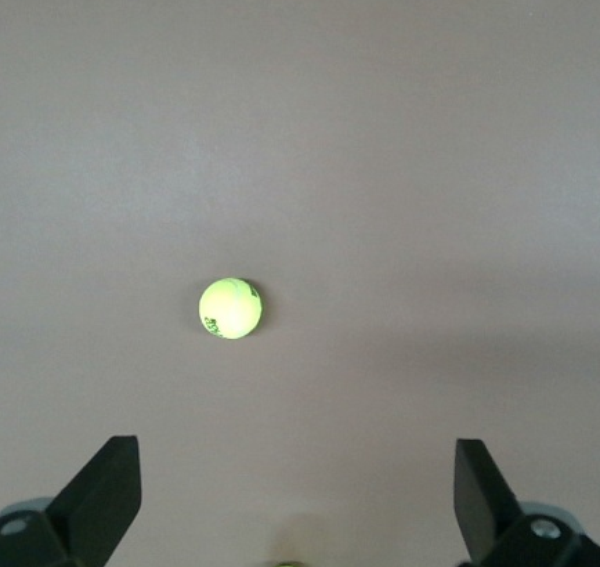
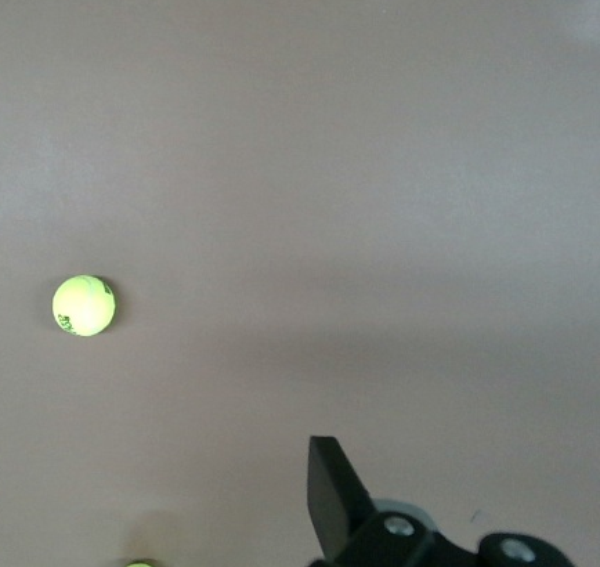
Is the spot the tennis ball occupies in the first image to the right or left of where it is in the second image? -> right
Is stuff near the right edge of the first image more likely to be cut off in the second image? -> no
